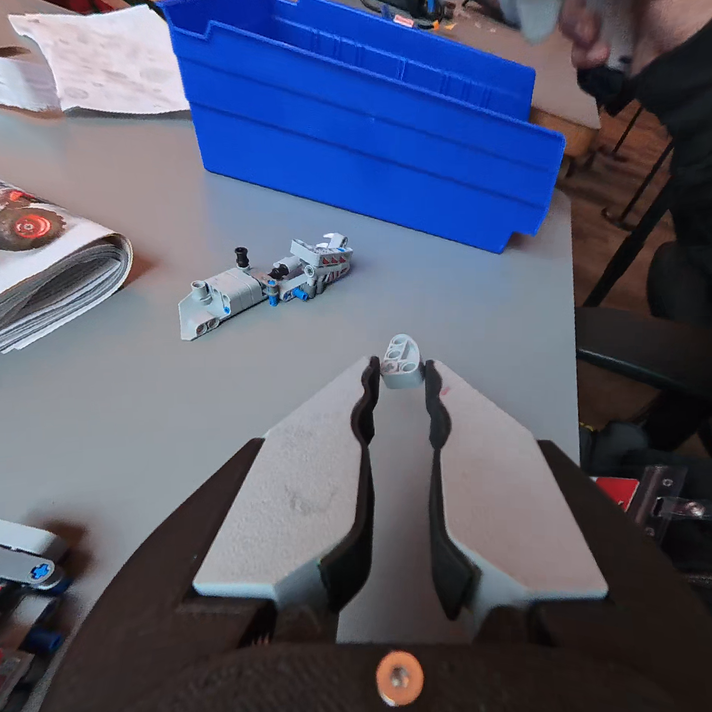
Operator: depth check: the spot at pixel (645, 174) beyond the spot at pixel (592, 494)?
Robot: Yes.
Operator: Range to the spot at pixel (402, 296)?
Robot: 29.6 cm.
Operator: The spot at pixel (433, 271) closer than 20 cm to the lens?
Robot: No.
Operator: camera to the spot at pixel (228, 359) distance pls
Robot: 23.0 cm.
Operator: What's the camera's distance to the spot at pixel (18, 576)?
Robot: 13.3 cm.
